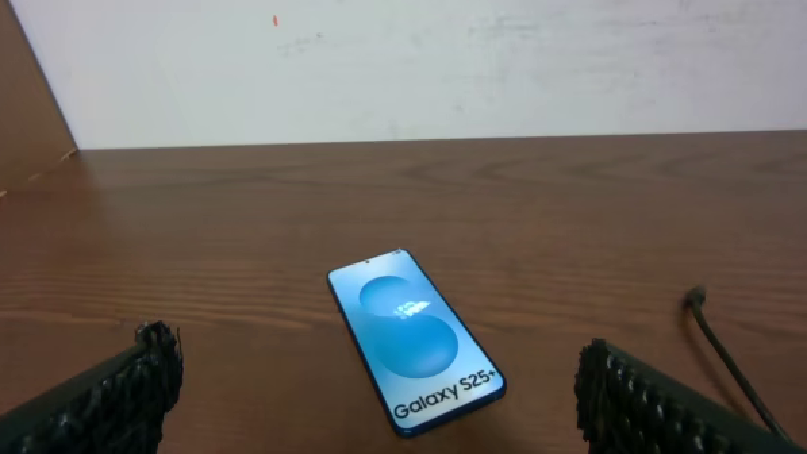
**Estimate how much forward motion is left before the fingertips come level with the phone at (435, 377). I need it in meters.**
approximately 0.132 metres

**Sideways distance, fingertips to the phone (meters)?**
right by 0.037 metres

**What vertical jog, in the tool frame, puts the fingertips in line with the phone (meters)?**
down by 0.144 metres

